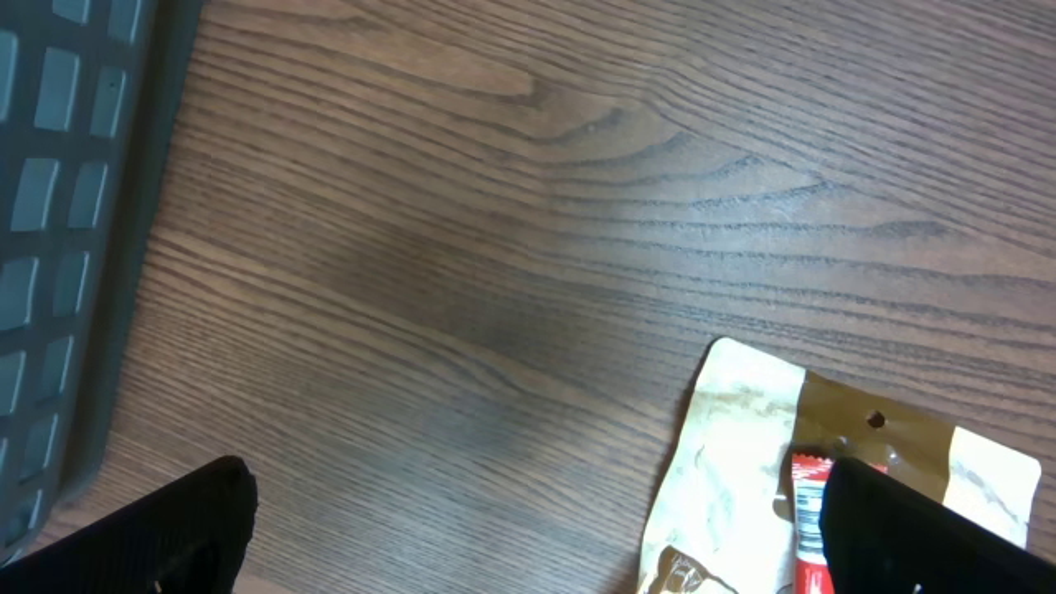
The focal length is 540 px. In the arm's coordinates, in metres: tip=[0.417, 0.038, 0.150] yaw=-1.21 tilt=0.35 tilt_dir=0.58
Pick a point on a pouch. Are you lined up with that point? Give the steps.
Pouch: at (726, 446)
Where the gripper would land: (555, 334)
Gap right in the picture ≈ 0.079 m
Gap up in the picture ≈ -0.049 m
Picture right, in the arm's axes = (cos(yaw), sin(yaw)) = (cos(-1.21), sin(-1.21)) = (0.353, -0.936)
Picture up, in the arm's axes = (-sin(yaw), cos(yaw)) = (0.936, 0.353)
Move = gap right × picture right + gap up × picture up = 0.079 × (0.353, -0.936) + (-0.049) × (0.936, 0.353) = (-0.018, -0.091) m
New position = tip + move = (0.417, 0.038) + (-0.018, -0.091) = (0.399, -0.053) m
Length of the move = √((-0.018)² + (-0.091)²) = 0.093 m
Lined up (within 0.02 m)? 0.093 ≥ 0.02, so no
